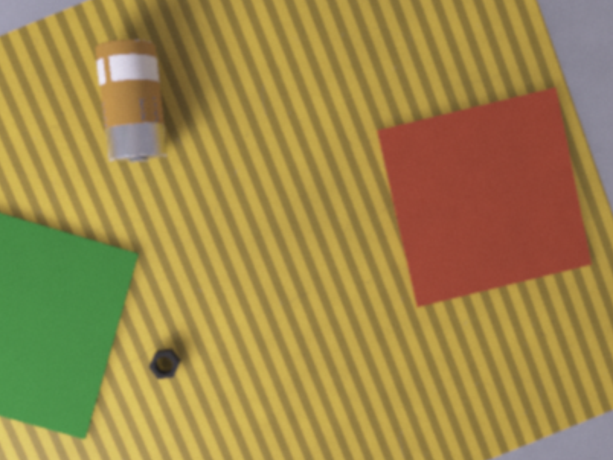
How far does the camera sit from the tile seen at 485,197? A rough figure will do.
309 millimetres.
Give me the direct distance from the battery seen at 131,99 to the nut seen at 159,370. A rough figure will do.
128 millimetres.
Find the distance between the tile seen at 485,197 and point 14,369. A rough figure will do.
242 millimetres.
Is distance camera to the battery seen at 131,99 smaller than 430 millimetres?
Yes.
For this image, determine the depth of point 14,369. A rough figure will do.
302 millimetres.
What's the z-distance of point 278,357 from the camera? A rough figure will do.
311 millimetres.
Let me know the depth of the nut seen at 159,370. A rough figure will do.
305 millimetres.
